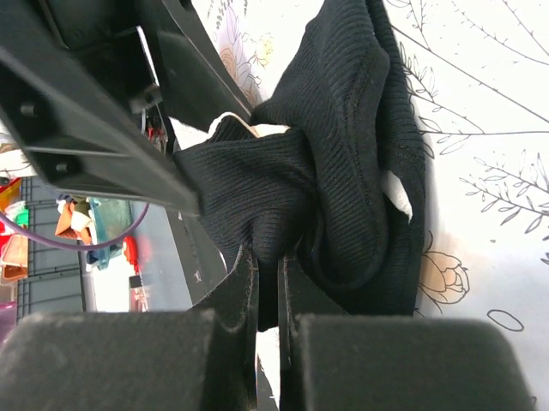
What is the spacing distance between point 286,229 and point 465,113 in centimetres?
6.8

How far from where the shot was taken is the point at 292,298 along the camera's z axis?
3.40 inches

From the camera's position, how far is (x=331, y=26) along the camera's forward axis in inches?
4.40

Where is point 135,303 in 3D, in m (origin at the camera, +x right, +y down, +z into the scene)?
(-0.331, 0.225, 0.799)

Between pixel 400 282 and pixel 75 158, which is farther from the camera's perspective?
pixel 75 158

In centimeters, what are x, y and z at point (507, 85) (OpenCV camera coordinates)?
(5.6, -3.0, 8.0)

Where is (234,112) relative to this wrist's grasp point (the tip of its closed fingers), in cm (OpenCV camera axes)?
(-1.9, -6.7, 1.8)

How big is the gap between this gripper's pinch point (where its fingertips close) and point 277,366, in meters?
0.092

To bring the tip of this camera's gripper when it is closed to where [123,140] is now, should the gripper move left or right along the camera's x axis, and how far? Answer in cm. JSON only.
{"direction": "left", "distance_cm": 5.6}

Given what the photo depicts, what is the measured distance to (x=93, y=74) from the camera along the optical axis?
0.161m

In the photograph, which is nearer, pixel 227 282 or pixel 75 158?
pixel 227 282

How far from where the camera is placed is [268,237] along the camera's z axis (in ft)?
0.409

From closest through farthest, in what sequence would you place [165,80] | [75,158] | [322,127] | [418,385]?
[418,385] → [322,127] → [75,158] → [165,80]

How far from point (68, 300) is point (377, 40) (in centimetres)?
265.7

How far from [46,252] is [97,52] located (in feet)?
8.872

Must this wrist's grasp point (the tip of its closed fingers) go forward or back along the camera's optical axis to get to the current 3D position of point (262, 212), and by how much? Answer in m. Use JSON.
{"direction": "back", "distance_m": 0.022}

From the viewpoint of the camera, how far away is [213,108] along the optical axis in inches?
6.87

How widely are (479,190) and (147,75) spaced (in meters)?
0.183

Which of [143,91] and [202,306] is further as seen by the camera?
[143,91]

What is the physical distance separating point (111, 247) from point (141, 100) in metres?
0.714

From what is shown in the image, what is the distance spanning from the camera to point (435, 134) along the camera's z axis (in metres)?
0.098

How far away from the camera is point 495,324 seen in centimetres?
8.8

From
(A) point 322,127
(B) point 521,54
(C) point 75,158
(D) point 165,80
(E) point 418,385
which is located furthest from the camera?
(D) point 165,80

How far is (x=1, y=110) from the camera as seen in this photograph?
0.431ft

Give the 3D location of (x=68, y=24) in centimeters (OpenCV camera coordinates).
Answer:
(-9.0, -8.0, 14.5)

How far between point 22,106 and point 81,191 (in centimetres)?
4.1

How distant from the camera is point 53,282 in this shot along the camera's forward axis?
2.273m
